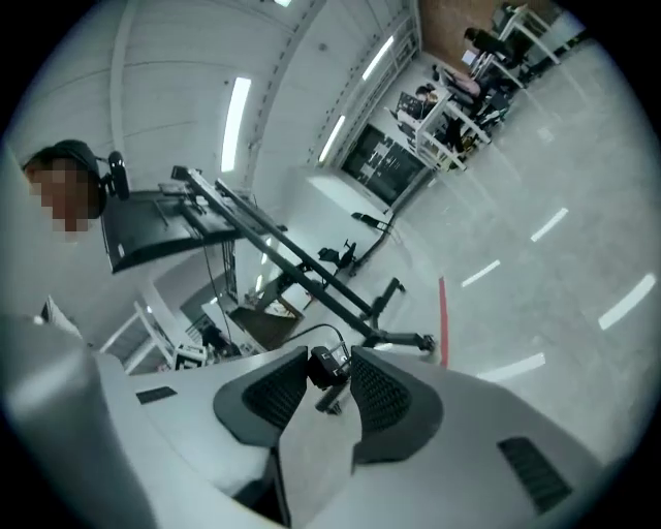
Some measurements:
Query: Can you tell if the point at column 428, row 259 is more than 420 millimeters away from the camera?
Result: yes
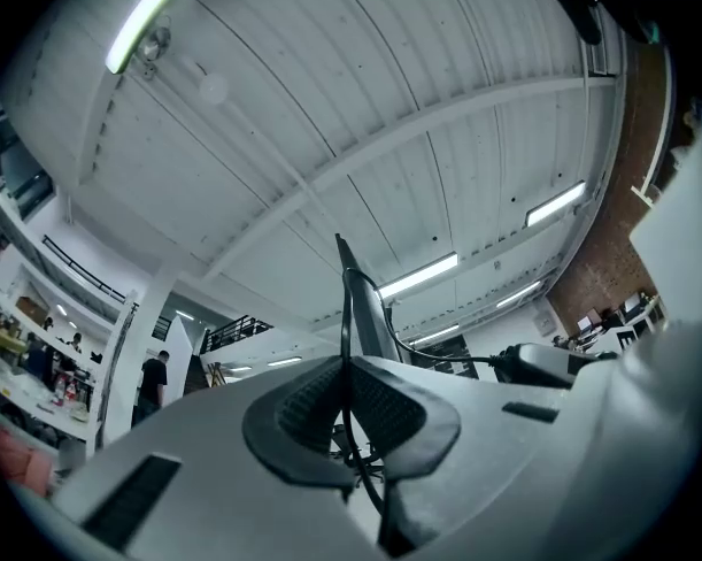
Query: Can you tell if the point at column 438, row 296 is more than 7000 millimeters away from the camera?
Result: no
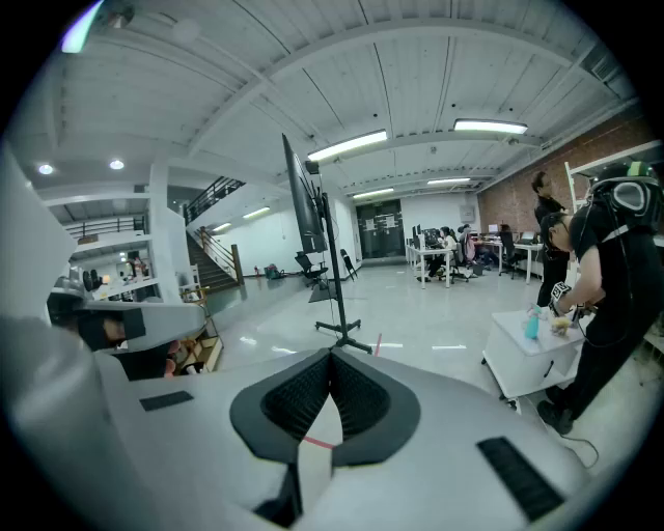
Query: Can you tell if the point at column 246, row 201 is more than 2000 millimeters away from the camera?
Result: yes
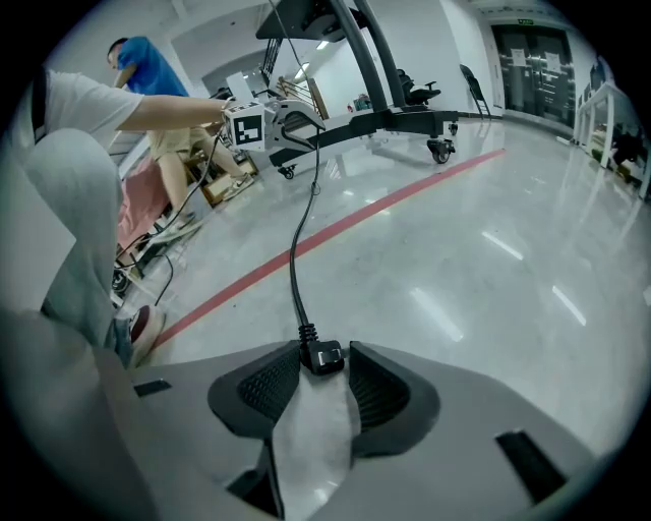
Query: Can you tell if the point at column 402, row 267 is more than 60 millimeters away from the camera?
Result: yes
